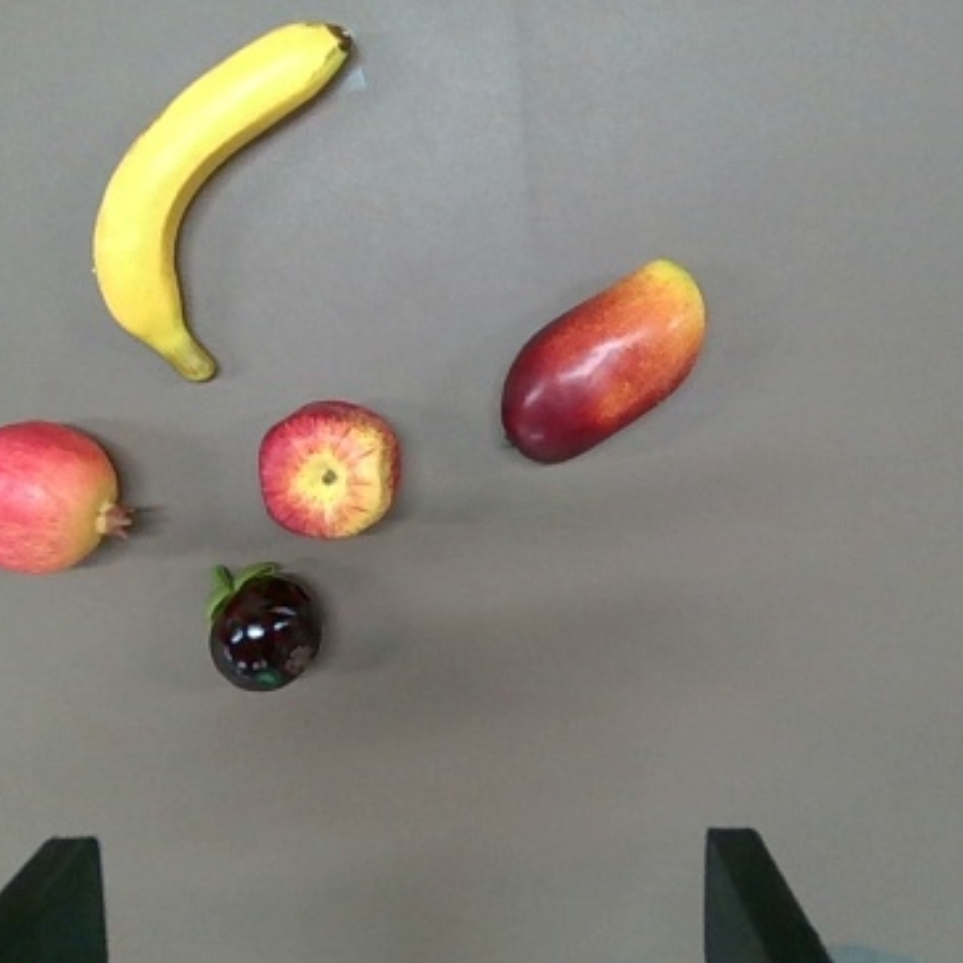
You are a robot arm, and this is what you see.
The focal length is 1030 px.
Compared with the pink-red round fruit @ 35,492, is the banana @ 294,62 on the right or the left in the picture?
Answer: right
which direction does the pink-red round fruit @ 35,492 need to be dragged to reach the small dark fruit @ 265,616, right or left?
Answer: right
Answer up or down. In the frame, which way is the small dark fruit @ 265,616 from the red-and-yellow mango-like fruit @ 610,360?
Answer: down
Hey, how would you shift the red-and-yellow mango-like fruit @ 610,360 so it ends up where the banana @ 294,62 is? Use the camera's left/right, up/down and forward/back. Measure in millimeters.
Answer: 151 left; 141 up; 11 back
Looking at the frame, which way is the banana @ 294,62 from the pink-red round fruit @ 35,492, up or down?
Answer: up
